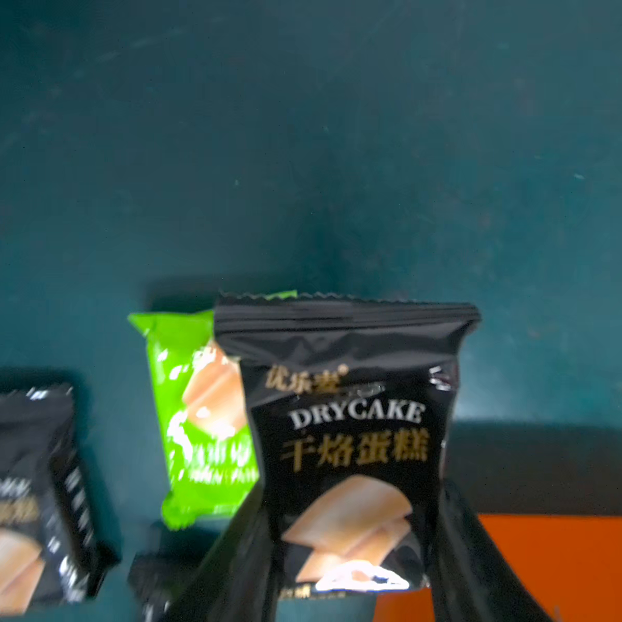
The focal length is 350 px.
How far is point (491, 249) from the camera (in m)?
0.126
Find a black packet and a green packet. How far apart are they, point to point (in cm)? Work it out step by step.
Black packet: at (3, 474), depth ~ 11.7 cm
Green packet: at (193, 374), depth ~ 11.3 cm
Offset in the image plane ~ 7.3 cm
Depth offset = 11.7 - 11.3 = 0.4 cm
Total distance = sqrt(offset in the image plane**2 + depth offset**2) = sqrt(7.3**2 + 0.4**2) = 7.3 cm
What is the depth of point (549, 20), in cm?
10.9
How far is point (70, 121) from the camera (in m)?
0.103
